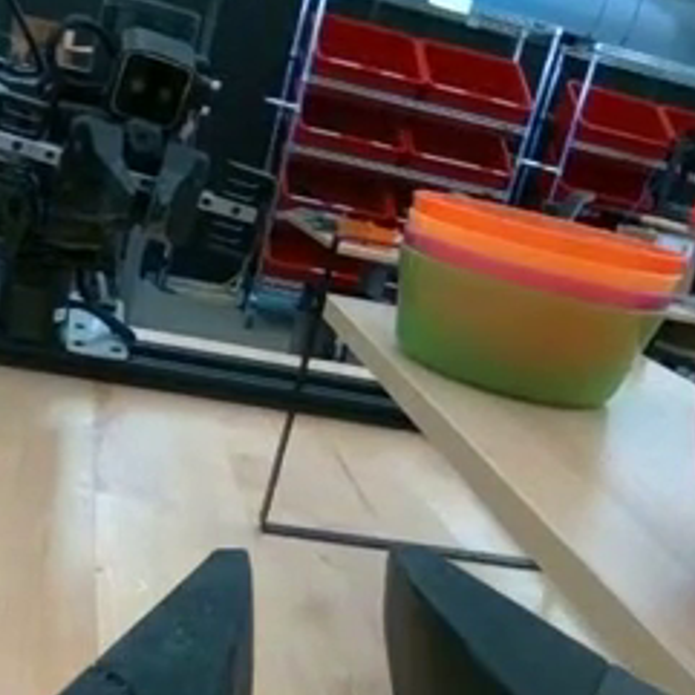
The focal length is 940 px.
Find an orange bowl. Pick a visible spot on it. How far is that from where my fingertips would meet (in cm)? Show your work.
Where the fingertips would meet: at (307, 588), depth ≈ 10.9 cm
Orange bowl: at (511, 229), depth ≈ 38.5 cm
Ahead = object depth - fingertip depth = 38.5 - 10.9 = 27.6 cm
Right of the fingertips ≈ 11.1 cm
Down from the fingertips ≈ -10.1 cm
Straight-line distance = √(ahead² + right² + down²) = √(27.6² + 11.1² + (-10.1)²) = 31.4 cm
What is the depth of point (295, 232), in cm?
365.4
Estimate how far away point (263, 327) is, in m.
4.293
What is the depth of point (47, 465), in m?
0.583
